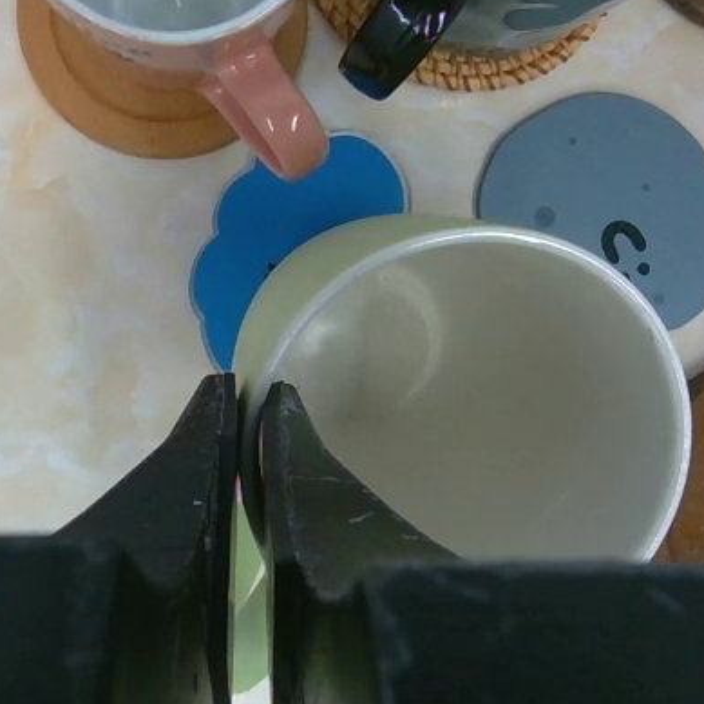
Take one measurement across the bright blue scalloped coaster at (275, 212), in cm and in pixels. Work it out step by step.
Physical span ≈ 7.8 cm
Opposite edges: (194, 307), (375, 146)
Span in pixels = √((375 - 194)² + (307 - 146)²) = 242 px
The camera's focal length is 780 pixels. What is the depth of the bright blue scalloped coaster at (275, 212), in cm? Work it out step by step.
Depth = focal length × physical span / span in pixels = 780 × 7.8 / 242 = 25.1 cm
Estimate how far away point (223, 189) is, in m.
0.25
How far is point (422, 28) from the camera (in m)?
0.17
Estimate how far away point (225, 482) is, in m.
0.10
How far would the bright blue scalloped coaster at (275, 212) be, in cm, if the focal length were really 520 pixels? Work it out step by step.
Depth = focal length × physical span / span in pixels = 520 × 7.8 / 242 = 16.8 cm
